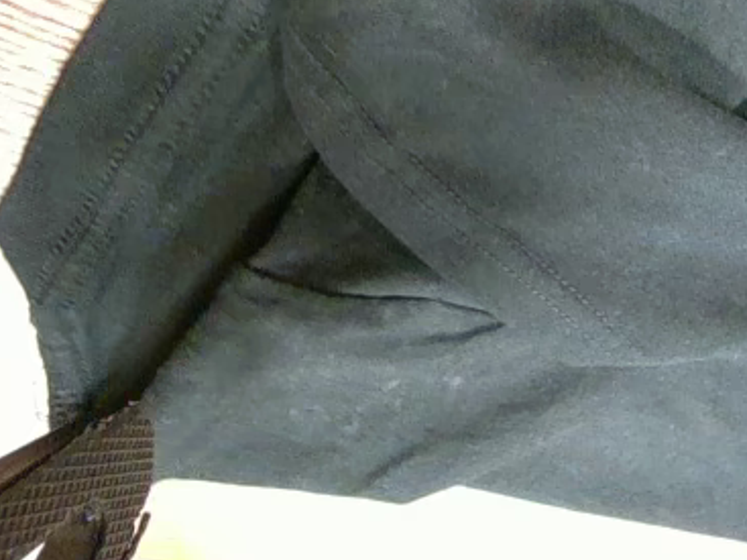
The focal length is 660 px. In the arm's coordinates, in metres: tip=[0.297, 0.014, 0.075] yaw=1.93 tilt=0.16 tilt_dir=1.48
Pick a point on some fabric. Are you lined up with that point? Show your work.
Fabric: pixel (572, 155)
Where the gripper would land: (420, 173)
Error right in the image: about 0.039 m
Error up in the image: about 0.005 m
Image right, in the arm's axes = (cos(yaw), sin(yaw)) = (cos(1.93), sin(1.93)) = (-0.352, 0.936)
Image up, in the arm's axes = (-sin(yaw), cos(yaw)) = (-0.936, -0.352)
Move = error right * image right + error up * image up = 0.039 * (-0.352, 0.936) + 0.005 * (-0.936, -0.352) = (-0.018, 0.035) m
New position = tip + move = (0.297, 0.014) + (-0.018, 0.035) = (0.279, 0.049) m
Distance to move = sqrt((-0.018)^2 + 0.035^2) = 0.039 m
Lined up (within 0.02 m)? 0.039 >= 0.02, so no
